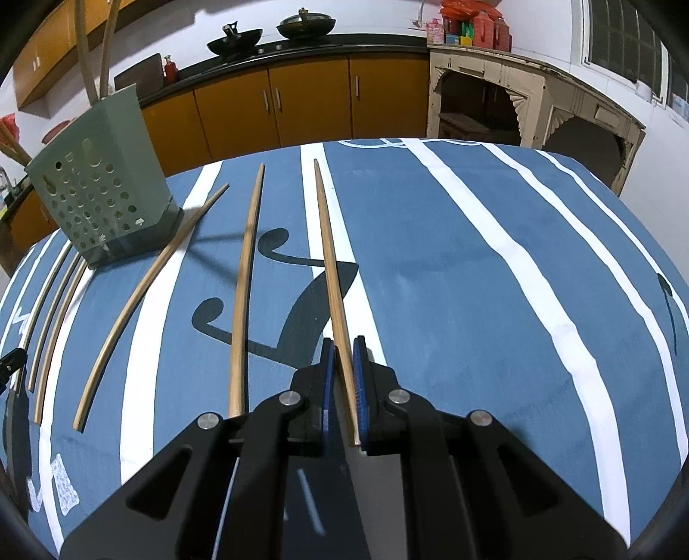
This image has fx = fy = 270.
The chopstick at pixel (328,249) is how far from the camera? That's 7.0 inches.
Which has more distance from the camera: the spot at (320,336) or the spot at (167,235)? The spot at (167,235).
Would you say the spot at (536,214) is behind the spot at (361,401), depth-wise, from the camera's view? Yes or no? yes
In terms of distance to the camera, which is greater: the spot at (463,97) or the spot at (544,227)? The spot at (463,97) is the farther one.
